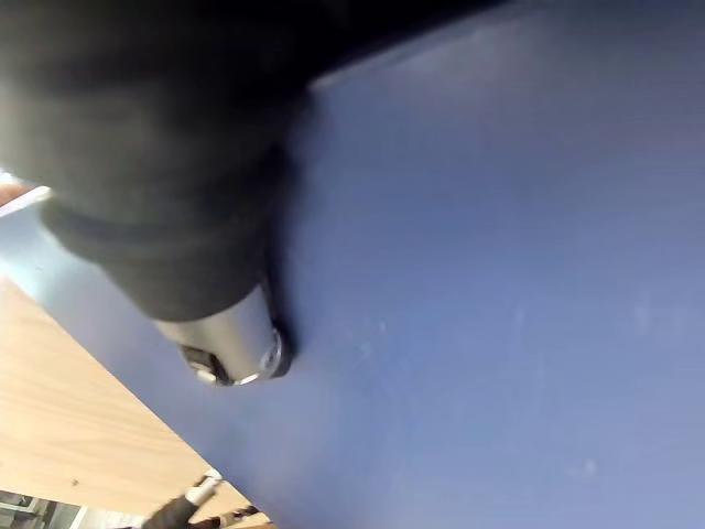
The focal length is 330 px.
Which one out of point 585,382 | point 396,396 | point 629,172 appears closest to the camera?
point 629,172

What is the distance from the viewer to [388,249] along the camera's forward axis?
7.2cm

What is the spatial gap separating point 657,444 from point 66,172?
0.434 feet

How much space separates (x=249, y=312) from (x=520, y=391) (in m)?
0.07

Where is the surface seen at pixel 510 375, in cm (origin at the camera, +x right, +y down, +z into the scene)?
(3.9, 2.3, 7.7)

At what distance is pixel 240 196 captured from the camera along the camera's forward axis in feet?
0.23

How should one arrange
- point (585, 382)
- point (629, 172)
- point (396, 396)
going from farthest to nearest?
point (396, 396) → point (585, 382) → point (629, 172)

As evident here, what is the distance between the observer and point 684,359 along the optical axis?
0.202 ft

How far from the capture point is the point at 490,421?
0.289 ft

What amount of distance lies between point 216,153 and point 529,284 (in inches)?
2.48

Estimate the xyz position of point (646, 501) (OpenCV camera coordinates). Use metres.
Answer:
(0.080, 0.059, 0.085)

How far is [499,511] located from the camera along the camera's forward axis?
102 mm

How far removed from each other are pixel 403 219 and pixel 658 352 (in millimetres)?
55

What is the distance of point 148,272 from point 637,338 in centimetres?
9.7

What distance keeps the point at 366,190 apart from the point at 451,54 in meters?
0.03

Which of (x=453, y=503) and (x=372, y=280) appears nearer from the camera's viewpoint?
(x=372, y=280)

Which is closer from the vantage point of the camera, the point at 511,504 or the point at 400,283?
the point at 400,283

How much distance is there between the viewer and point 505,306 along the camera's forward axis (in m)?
0.07

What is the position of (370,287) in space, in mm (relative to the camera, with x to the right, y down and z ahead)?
(7, 2, 81)

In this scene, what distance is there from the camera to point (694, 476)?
7.1cm

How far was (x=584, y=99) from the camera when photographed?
0.156 ft

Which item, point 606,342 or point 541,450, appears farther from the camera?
point 541,450

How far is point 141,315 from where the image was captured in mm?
105
